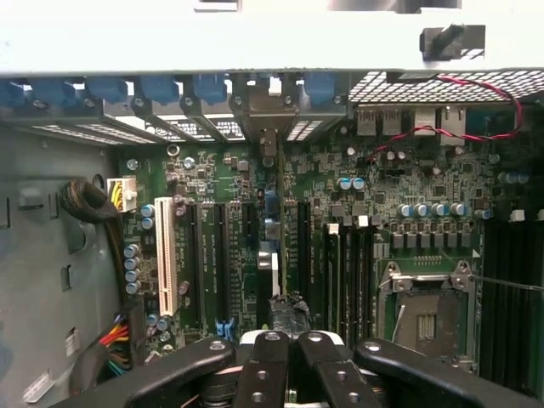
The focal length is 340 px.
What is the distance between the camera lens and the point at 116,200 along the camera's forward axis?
21.9 cm

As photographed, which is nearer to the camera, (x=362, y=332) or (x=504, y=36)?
(x=504, y=36)

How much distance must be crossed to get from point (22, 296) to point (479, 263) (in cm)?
29.8

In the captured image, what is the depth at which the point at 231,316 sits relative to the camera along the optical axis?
10.06 inches

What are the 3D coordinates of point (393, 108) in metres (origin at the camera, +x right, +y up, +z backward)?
(0.081, 0.066, -0.222)

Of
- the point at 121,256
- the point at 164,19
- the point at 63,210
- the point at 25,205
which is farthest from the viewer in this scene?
the point at 121,256

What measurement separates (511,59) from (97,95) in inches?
5.61

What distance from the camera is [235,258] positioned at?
0.834 feet

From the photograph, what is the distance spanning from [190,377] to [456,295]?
238mm

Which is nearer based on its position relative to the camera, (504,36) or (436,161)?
(504,36)

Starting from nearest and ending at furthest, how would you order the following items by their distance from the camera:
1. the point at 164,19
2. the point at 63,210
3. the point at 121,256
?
the point at 164,19 < the point at 63,210 < the point at 121,256

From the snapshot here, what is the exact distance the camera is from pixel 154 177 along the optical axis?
0.813 ft

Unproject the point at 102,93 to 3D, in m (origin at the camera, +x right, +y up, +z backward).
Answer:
(-0.065, 0.044, -0.128)

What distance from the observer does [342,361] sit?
0.306ft

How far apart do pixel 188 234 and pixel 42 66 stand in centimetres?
16.3

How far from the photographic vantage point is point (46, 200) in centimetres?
17.7

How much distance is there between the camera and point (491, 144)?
250 mm

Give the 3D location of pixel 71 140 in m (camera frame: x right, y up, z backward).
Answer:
(-0.119, 0.040, -0.198)

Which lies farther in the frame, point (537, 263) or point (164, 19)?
point (537, 263)

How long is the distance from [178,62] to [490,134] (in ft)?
0.805

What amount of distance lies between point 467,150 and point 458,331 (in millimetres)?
140

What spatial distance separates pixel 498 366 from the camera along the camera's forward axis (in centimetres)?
26.2

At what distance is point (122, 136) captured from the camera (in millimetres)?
194
